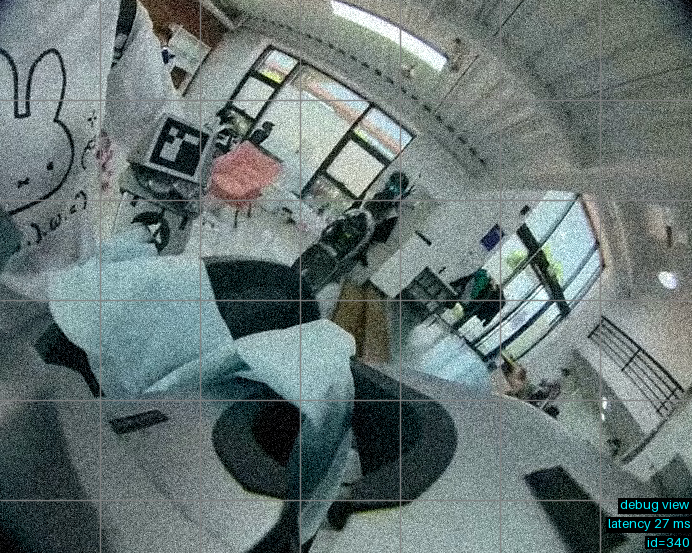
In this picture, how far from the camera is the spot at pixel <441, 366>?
2.56 meters
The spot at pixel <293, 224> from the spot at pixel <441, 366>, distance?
3.30 meters
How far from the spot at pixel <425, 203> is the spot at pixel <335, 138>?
1.96 meters
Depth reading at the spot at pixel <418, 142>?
2.54 meters
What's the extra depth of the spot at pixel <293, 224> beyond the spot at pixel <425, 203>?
0.77 meters
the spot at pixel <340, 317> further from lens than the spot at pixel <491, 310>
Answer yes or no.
No
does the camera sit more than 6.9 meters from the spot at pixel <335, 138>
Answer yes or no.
No
